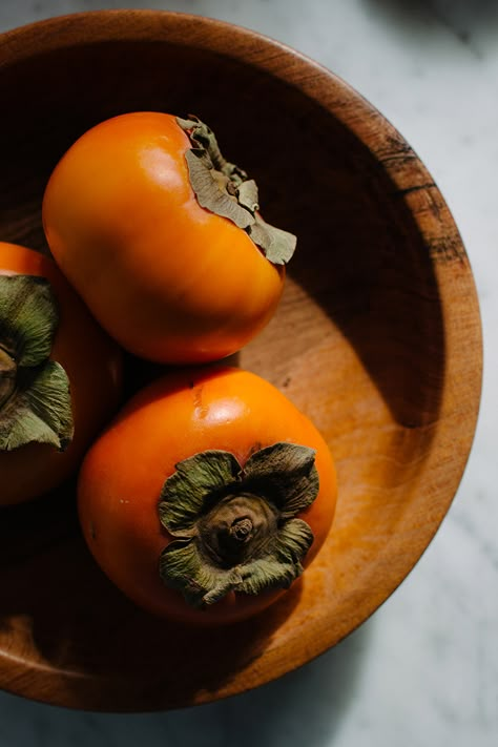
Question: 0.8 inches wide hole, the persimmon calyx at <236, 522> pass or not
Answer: no

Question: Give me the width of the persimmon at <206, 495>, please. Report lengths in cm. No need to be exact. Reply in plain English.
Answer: For the persimmon at <206, 495>, the width is 7 centimeters.

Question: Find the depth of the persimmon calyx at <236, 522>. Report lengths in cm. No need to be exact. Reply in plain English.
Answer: The distance between the lens and the persimmon calyx at <236, 522> is 34 centimeters.

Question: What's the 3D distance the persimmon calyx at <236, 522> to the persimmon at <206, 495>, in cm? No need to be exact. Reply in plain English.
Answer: The distance of the persimmon calyx at <236, 522> from the persimmon at <206, 495> is about 1 centimeter.

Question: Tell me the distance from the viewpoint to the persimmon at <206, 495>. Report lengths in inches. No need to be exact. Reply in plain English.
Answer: From the lens, the persimmon at <206, 495> is about 14 inches away.

